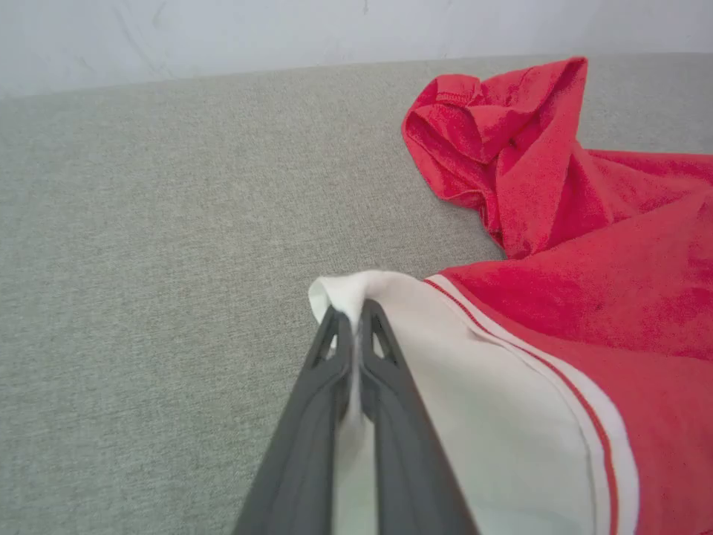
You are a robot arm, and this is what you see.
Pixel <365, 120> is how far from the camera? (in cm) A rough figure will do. 28
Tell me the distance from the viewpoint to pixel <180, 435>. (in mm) 151
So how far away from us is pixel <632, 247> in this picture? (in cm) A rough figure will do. 17
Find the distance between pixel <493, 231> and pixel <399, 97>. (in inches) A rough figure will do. 6
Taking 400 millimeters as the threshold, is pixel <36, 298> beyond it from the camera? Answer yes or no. No.
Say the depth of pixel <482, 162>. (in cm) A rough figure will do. 23
